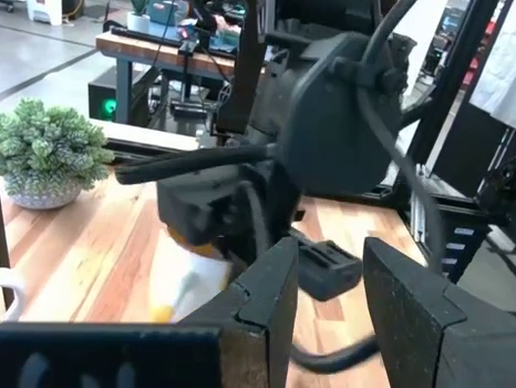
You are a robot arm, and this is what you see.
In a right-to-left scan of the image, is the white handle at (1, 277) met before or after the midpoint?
After.
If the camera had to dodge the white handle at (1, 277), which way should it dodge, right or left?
Right.
